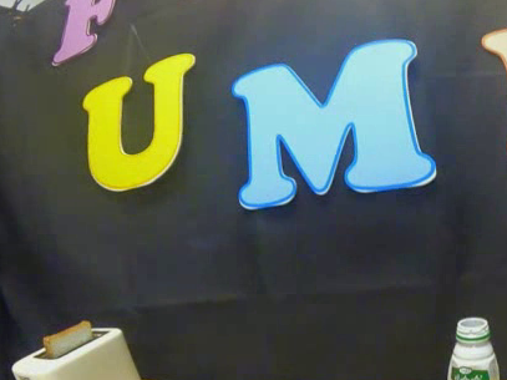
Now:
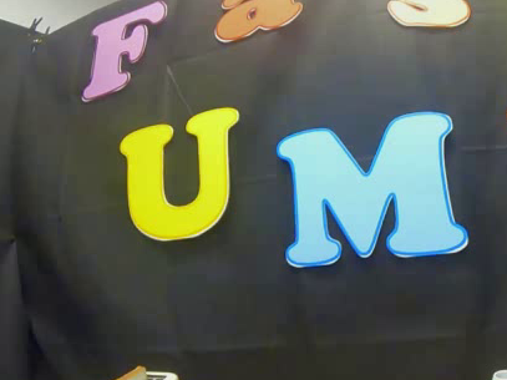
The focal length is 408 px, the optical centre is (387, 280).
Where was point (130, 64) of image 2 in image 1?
[97, 26]
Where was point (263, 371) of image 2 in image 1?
[215, 329]
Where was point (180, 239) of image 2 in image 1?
[134, 188]
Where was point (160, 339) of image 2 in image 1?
[114, 296]
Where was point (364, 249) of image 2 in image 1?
[320, 185]
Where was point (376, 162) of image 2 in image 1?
[334, 92]
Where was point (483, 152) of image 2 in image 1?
[454, 80]
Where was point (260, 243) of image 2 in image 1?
[213, 187]
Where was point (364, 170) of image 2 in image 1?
[321, 101]
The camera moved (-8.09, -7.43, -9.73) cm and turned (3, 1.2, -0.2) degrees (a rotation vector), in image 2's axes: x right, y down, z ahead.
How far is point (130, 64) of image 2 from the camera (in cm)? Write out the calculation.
Same point in image 1: (97, 26)
Lens distortion: too large to triangulate
Depth by eye ~ 73.3 cm
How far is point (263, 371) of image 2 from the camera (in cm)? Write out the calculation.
Same point in image 1: (215, 329)
Lens distortion: too large to triangulate
Depth by eye ~ 79.9 cm
